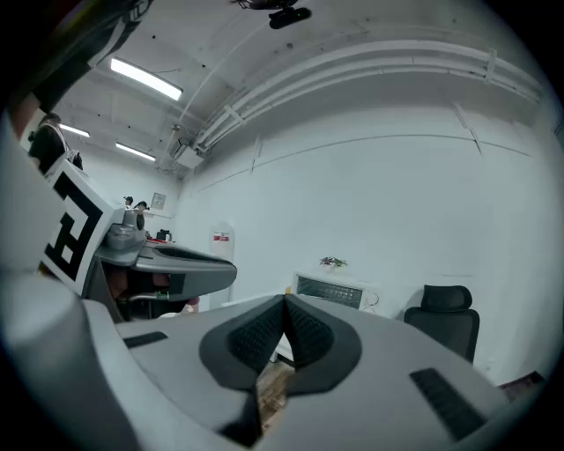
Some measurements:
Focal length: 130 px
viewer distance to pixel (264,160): 1639 millimeters.
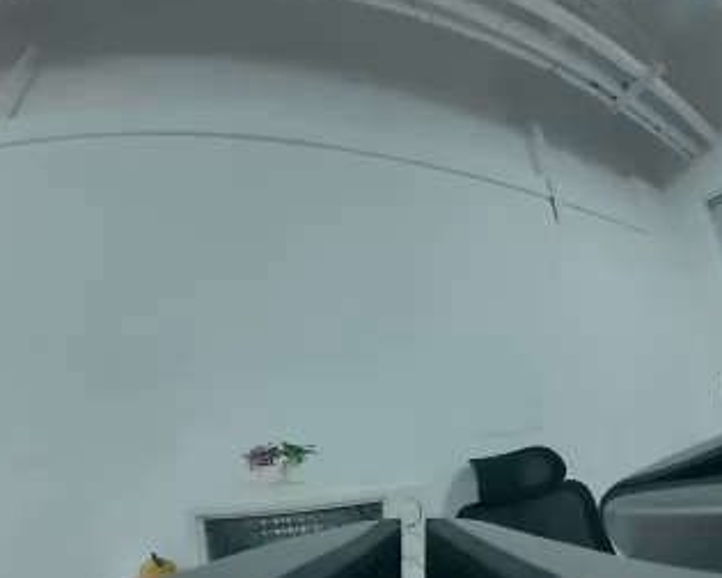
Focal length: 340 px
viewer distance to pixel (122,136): 1151 millimeters.
